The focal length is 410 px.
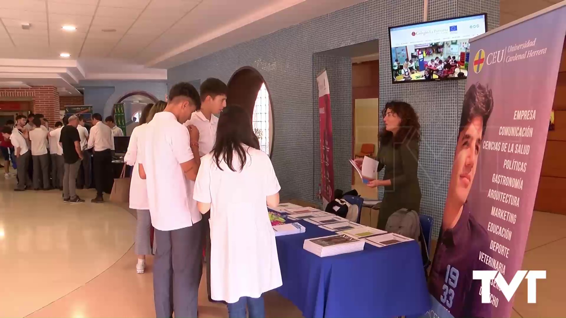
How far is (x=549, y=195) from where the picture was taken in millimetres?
6695

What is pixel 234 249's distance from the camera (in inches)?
85.5

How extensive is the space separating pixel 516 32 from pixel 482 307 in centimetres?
137

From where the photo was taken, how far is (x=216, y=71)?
300 inches

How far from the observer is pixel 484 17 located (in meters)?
3.05

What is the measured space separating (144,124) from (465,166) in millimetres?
2664

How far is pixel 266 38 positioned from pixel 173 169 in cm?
391

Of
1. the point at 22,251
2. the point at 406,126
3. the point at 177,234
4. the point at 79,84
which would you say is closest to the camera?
the point at 177,234

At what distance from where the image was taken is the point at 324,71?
436 cm

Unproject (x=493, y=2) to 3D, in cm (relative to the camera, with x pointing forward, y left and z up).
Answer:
(358, -183, 136)

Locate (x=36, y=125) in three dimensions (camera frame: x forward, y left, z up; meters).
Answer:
(8.75, 5.24, 0.71)

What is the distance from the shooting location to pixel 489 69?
2242mm

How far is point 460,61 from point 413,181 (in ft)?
3.31

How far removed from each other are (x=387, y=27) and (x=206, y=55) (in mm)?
4717

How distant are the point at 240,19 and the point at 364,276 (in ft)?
14.0

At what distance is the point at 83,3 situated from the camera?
4688 mm

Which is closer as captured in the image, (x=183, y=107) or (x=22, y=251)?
(x=183, y=107)

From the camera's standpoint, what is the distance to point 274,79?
587 centimetres

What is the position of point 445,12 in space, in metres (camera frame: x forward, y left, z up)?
(3.43, -1.36, 1.22)

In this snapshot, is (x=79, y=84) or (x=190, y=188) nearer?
(x=190, y=188)

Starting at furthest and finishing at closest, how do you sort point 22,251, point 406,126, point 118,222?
point 118,222 → point 22,251 → point 406,126

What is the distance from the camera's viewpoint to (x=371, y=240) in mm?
2525
